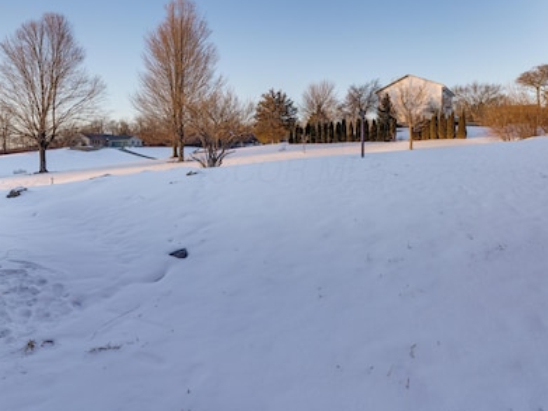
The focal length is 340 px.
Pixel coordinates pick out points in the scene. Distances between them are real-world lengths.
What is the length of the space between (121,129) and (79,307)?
61560 millimetres

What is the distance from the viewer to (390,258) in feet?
14.1

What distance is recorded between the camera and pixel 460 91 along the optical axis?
4638cm

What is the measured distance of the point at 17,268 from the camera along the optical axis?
14.0 ft

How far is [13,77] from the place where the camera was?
849 inches

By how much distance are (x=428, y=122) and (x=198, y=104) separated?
25.4 meters

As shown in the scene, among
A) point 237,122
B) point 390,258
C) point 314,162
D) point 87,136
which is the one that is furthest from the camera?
point 87,136

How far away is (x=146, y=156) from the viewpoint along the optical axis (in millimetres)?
32686

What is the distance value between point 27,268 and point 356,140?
35.2m

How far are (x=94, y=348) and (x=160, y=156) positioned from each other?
31.9 metres

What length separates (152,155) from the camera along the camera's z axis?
111 ft

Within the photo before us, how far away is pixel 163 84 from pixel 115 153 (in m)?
13.3

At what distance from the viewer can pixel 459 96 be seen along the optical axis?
46.0 meters

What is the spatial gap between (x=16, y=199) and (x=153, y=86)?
15.6m

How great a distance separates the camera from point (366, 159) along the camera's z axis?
35.7 feet

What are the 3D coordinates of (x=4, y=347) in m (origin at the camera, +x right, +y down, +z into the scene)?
(-2.07, 1.06, 2.98)

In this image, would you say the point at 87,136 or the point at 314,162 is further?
the point at 87,136

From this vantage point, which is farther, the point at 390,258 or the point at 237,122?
the point at 237,122

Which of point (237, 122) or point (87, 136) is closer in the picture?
point (237, 122)

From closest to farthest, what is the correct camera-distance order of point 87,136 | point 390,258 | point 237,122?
1. point 390,258
2. point 237,122
3. point 87,136

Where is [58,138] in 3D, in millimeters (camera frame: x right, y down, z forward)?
(-15460, -5166, 25633)

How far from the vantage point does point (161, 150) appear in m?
36.9

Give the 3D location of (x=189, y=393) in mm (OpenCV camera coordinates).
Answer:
(-561, 1266, 2591)
